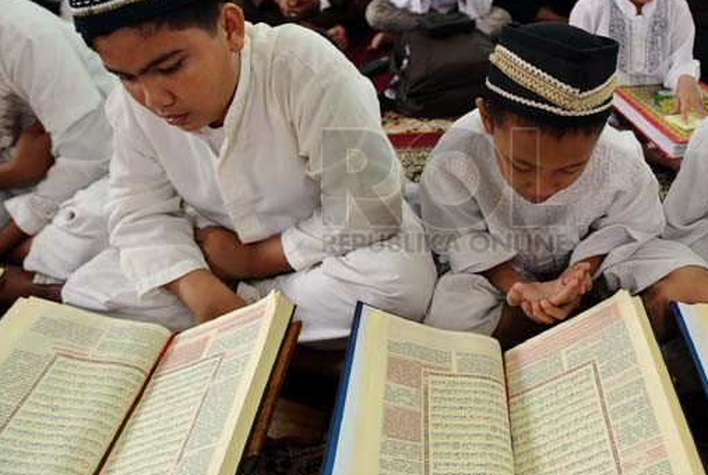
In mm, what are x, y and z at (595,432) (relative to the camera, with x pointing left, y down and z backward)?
(-365, 291, -753)

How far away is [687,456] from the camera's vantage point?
65 centimetres

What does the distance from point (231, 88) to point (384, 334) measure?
63cm

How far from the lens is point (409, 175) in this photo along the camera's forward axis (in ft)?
7.09

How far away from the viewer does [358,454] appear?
782 millimetres

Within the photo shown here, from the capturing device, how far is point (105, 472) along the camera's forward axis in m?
0.91

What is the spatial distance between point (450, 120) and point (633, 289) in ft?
5.09

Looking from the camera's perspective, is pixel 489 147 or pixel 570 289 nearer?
pixel 570 289

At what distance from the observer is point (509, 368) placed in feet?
3.10

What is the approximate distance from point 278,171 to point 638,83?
5.61 feet

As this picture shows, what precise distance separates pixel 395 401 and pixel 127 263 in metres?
0.81

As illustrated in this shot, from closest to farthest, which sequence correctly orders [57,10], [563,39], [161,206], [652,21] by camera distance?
1. [563,39]
2. [161,206]
3. [652,21]
4. [57,10]

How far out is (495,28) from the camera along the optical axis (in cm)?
297

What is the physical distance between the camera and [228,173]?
1.29 meters

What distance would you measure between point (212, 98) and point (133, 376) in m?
0.54

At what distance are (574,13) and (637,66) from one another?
363 millimetres

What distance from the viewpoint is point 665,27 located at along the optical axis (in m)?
1.94

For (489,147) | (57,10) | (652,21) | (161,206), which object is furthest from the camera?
(57,10)

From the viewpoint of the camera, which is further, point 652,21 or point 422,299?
point 652,21

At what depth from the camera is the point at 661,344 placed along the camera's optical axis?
1090 mm

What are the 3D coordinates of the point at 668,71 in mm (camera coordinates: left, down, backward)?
(-1375, -723, -2011)

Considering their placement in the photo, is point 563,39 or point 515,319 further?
point 515,319

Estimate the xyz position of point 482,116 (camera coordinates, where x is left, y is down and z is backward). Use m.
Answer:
(-0.29, -0.27, -1.11)
